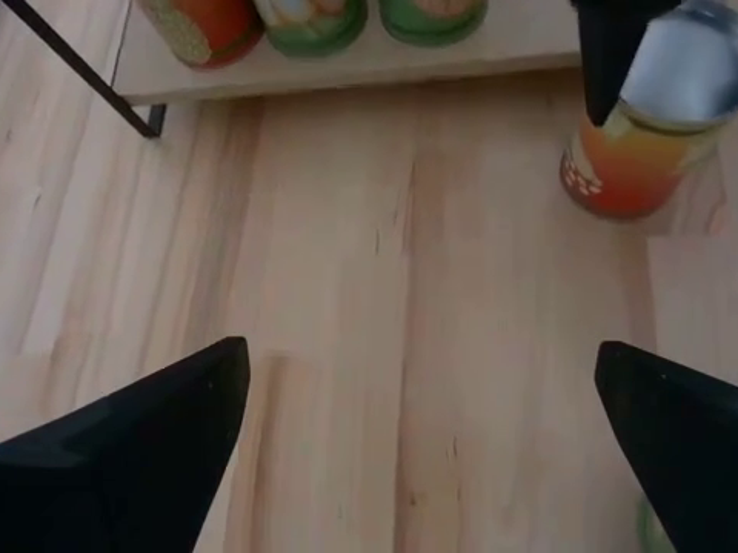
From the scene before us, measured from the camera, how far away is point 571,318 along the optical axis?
0.28 meters

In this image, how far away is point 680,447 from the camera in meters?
0.08

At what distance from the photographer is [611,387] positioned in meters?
0.10

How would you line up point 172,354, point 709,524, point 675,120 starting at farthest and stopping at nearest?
point 172,354 → point 675,120 → point 709,524

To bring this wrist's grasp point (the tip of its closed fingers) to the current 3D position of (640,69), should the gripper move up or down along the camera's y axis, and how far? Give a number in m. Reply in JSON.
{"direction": "up", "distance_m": 0.107}

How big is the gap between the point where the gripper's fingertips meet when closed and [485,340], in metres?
0.18

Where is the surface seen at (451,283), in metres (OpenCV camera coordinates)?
(0.049, 0.004, 0.296)

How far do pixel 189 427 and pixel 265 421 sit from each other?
220 mm

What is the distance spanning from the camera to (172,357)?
12.34 inches

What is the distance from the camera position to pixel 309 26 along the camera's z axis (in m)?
0.30

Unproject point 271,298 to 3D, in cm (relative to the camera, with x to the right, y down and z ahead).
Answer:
(-6.1, 1.4, 31.4)

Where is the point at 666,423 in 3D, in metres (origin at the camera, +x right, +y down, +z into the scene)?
(0.052, 0.025, 0.083)

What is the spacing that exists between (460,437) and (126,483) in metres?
0.23

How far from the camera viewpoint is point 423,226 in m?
0.31

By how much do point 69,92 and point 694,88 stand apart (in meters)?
0.43

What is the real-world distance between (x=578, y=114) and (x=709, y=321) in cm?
14.9

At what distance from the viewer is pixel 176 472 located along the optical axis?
0.251 feet

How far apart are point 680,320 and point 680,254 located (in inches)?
1.55

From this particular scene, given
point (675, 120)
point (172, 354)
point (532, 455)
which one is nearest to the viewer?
point (675, 120)

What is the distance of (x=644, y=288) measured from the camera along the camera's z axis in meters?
0.28

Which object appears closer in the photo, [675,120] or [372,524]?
[675,120]

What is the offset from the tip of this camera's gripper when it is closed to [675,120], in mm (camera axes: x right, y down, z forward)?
(109, -83, 86)

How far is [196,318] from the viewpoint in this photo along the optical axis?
0.32m

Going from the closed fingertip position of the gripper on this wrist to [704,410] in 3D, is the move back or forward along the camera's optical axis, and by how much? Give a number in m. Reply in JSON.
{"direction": "back", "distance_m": 0.034}

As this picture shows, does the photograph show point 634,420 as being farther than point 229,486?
No

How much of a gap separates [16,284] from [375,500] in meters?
0.29
